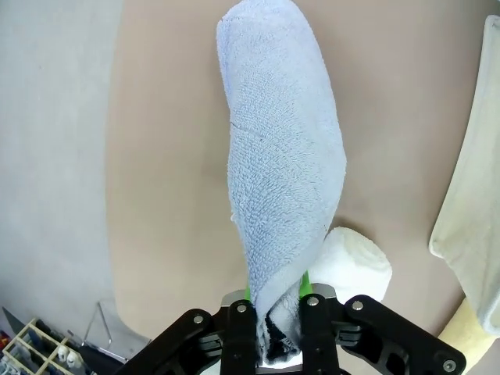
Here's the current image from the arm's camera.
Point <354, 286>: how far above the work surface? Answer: 7.5cm
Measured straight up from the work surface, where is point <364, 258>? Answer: 5.9cm
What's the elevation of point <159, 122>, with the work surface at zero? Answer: 0.0cm
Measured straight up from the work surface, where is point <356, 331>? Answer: 19.2cm
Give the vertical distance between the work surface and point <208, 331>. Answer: 19.8cm
